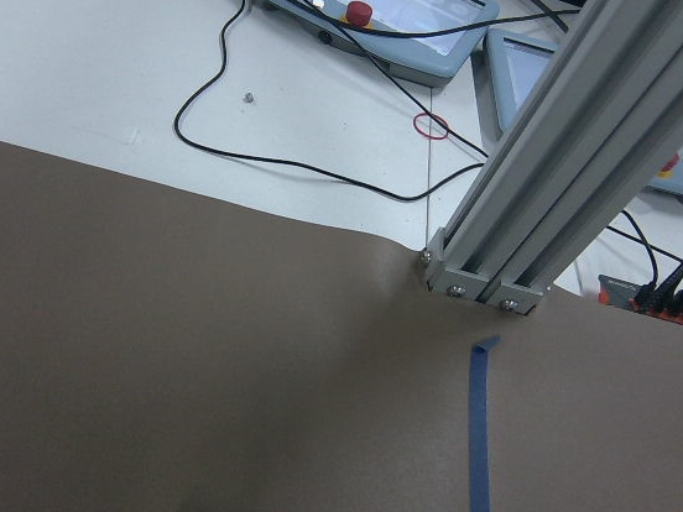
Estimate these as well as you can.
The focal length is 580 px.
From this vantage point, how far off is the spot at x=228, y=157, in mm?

518 mm

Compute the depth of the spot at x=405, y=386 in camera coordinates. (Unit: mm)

296 mm

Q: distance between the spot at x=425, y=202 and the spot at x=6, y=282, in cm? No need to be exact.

37 cm

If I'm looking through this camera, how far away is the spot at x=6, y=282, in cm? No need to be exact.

27 cm

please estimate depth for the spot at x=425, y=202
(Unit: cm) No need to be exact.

55 cm

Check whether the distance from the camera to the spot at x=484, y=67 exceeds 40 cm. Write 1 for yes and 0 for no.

1

